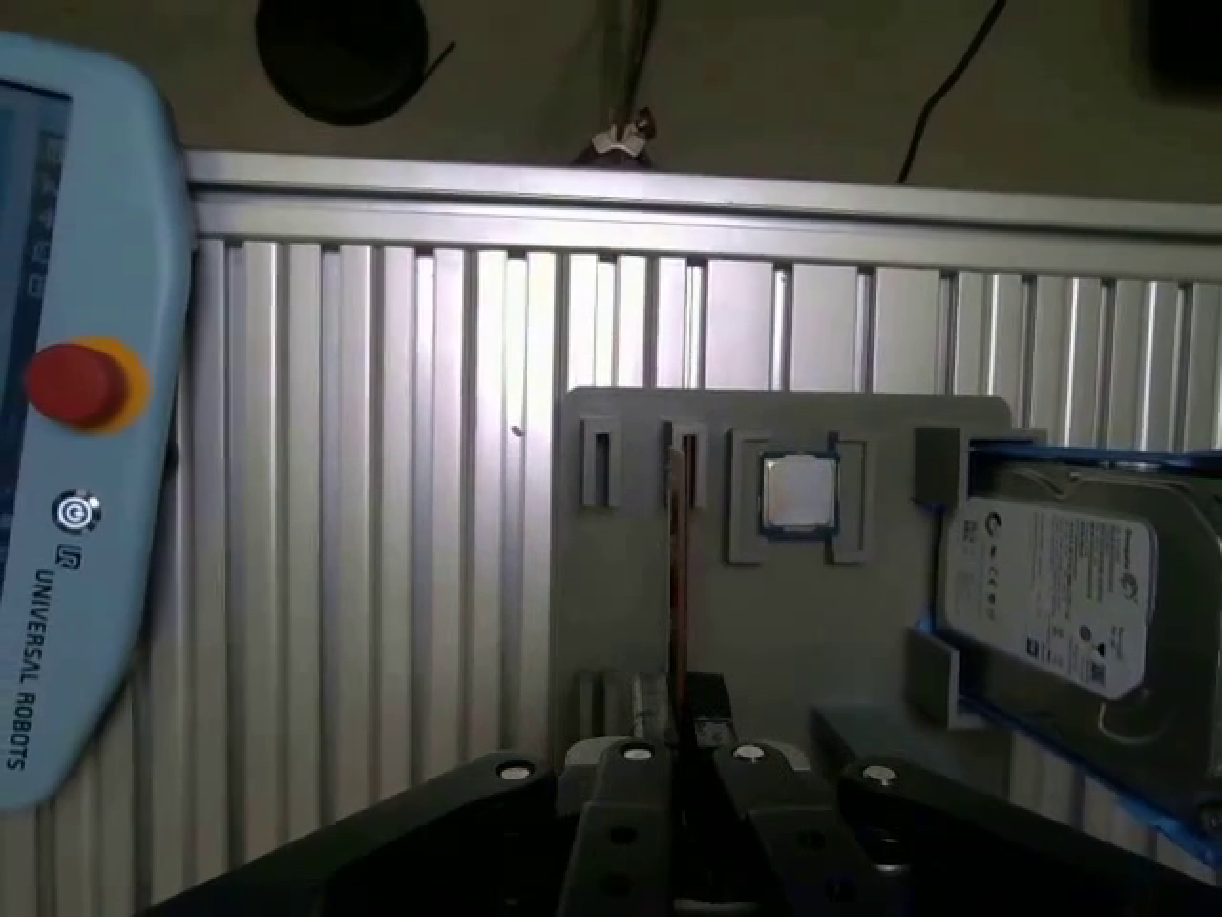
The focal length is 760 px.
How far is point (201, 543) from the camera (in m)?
0.321
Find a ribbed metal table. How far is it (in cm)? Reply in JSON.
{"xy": [380, 478], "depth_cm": 32.8}
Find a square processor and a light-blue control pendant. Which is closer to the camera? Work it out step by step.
Square processor: pixel (799, 493), depth ≈ 32.6 cm
Light-blue control pendant: pixel (79, 419), depth ≈ 26.8 cm
Depths: 26.8 < 32.6
Answer: light-blue control pendant
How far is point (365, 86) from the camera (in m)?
1.081
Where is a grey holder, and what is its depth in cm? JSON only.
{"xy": [631, 612], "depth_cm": 33.4}
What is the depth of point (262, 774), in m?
0.329
